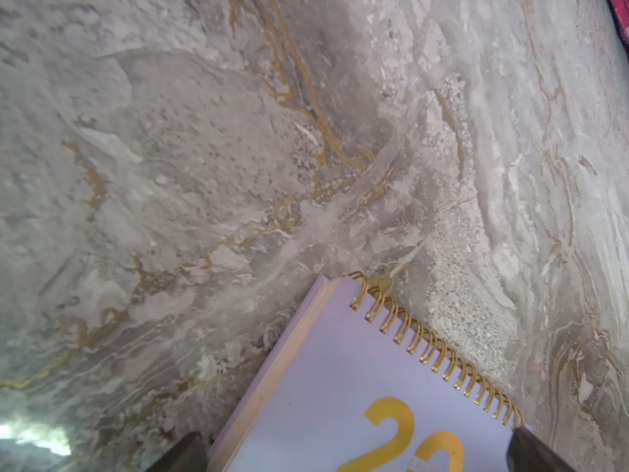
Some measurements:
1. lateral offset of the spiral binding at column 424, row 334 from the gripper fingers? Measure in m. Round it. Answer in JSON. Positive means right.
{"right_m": 0.03}
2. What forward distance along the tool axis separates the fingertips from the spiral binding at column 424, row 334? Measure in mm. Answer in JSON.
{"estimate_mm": 48}
